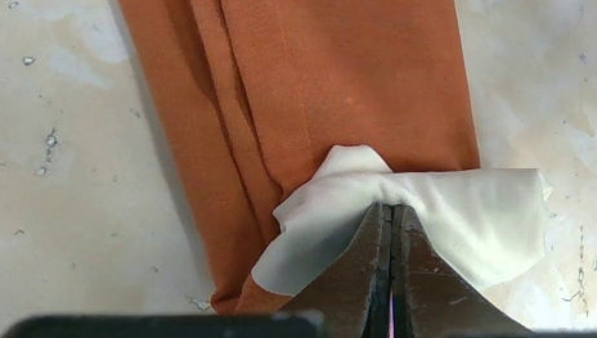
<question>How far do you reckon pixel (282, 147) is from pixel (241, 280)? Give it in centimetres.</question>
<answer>3.6 centimetres</answer>
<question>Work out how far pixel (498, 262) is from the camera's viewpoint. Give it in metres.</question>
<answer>0.150 metres</answer>
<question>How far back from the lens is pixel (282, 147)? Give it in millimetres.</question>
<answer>149 millimetres</answer>
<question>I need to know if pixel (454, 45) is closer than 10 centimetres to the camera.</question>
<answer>No</answer>
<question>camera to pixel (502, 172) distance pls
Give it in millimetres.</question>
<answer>152 millimetres</answer>
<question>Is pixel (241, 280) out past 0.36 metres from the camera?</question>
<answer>No</answer>
